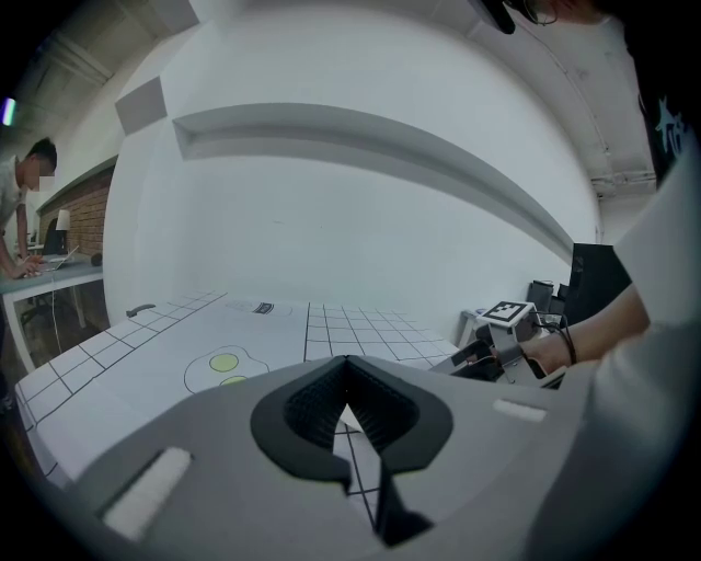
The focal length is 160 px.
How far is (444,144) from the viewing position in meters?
0.51

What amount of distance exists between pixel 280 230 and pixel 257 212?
12.6cm

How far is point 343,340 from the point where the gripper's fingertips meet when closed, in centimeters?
25.9

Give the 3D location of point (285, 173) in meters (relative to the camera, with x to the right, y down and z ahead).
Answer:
(-0.262, -0.429, 0.579)

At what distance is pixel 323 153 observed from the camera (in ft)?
1.93

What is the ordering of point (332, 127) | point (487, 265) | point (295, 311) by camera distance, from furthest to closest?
1. point (487, 265)
2. point (332, 127)
3. point (295, 311)

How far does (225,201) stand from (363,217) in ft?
1.94

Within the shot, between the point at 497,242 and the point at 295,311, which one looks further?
the point at 497,242

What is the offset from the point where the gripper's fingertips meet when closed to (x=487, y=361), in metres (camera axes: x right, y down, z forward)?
(0.177, 0.057, 0.060)

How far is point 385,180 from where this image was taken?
0.64 meters

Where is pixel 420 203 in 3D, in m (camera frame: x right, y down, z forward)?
(0.319, -0.345, 0.680)

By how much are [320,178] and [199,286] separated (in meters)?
0.71

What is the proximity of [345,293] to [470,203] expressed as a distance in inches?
31.69

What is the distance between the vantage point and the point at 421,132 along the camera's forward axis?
1.590ft

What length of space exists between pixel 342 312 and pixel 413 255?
1.388ft

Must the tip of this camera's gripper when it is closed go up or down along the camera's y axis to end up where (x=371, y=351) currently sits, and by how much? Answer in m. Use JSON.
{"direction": "down", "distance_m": 0.096}

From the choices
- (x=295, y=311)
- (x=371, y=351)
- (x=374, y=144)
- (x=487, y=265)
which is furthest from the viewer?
(x=487, y=265)

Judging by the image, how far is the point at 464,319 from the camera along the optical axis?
2.626 feet

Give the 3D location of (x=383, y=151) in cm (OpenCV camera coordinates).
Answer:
(15.1, -56.5, 61.8)

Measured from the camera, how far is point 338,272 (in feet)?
2.23

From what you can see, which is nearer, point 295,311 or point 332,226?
point 295,311

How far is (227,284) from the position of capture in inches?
24.22

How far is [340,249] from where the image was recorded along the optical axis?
0.66 m

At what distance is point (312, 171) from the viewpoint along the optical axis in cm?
59.4

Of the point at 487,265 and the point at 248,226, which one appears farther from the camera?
the point at 487,265

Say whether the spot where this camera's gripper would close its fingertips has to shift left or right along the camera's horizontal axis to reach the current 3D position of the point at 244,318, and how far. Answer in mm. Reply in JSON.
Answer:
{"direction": "left", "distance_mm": 268}

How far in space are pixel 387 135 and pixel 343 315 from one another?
0.73 m
